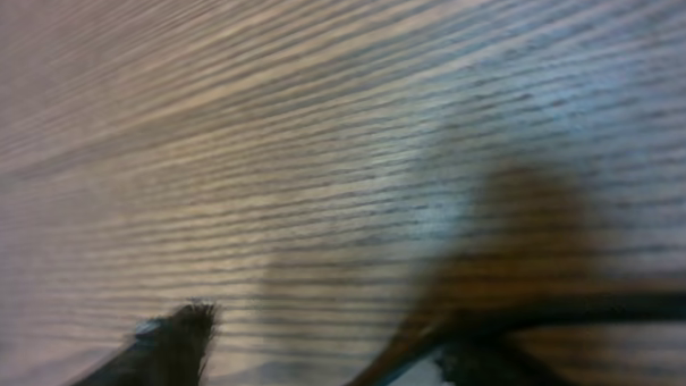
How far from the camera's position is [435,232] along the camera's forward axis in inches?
4.07

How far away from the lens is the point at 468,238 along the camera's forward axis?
100 millimetres

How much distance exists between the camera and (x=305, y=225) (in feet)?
0.393

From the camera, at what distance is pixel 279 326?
123mm

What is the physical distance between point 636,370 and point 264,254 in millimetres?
104

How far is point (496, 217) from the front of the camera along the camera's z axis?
0.097m

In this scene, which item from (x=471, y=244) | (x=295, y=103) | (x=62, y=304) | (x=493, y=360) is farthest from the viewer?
(x=62, y=304)

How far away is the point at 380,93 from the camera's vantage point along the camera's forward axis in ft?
0.362

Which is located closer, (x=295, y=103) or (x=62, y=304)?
(x=295, y=103)

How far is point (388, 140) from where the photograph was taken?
0.359 ft

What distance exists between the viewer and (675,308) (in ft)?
0.272

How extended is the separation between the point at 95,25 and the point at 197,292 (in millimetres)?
132

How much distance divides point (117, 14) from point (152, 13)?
0.076ft

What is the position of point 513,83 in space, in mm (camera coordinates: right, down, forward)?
(44, -29, 96)

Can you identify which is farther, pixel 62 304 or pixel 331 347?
pixel 62 304

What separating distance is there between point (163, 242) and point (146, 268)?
0.015 m

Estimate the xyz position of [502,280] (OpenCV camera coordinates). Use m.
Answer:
(0.041, 0.023, 0.097)

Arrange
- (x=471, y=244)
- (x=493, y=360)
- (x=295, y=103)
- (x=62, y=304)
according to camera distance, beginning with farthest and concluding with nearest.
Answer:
(x=62, y=304) → (x=295, y=103) → (x=471, y=244) → (x=493, y=360)

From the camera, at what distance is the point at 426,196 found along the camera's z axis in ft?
0.343

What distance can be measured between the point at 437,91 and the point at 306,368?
0.310ft

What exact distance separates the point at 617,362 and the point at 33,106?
25.8 cm

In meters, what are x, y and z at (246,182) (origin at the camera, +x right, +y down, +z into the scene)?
(-0.034, -0.004, 0.129)

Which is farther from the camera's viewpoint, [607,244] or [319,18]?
[319,18]
